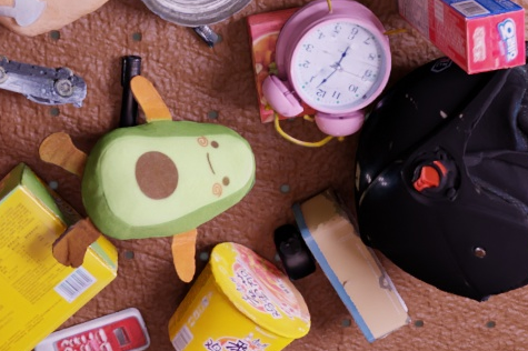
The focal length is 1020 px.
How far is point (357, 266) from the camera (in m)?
1.125
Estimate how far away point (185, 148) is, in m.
1.050
